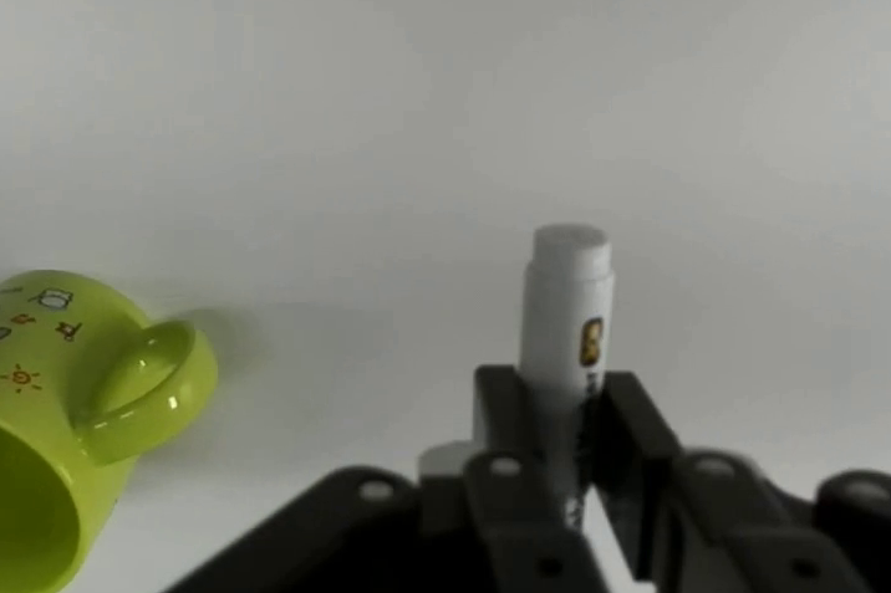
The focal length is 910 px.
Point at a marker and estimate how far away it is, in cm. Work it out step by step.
Position in the image: (568, 271)
Opposite edges: (518, 371), (603, 379)
Apparent size = √((603 - 518)² + (379 - 371)²) = 85 px
True size ≈ 1.4 cm
Depth = focal length · true size / apparent size = 910 · 1.4 / 85 = 15.0 cm
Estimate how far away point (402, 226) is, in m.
0.340
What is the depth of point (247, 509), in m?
0.409
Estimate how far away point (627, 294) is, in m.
0.348
